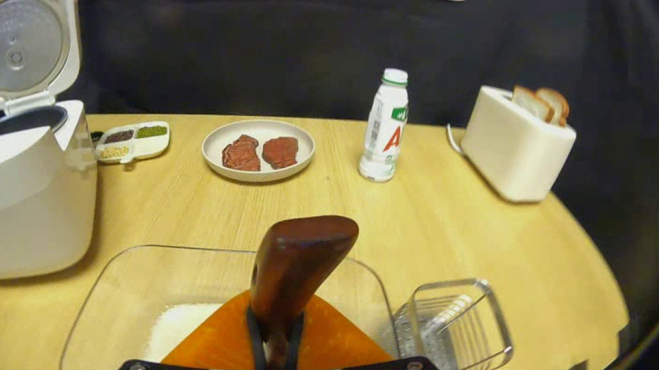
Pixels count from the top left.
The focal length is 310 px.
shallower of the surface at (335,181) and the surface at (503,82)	the surface at (335,181)
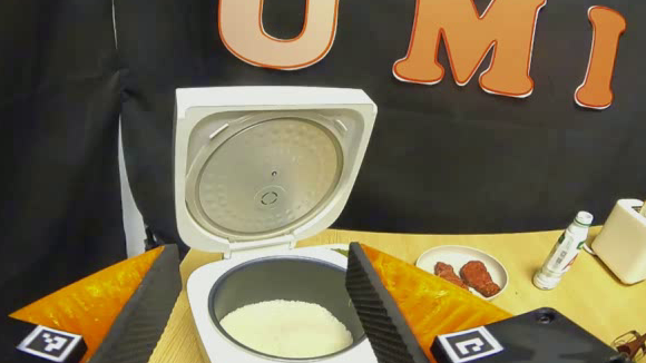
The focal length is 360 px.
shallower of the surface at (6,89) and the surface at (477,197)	the surface at (6,89)
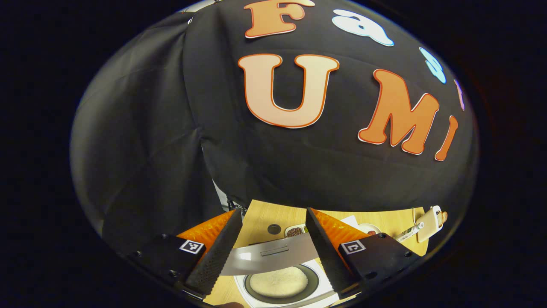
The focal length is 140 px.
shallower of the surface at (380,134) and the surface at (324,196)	the surface at (380,134)
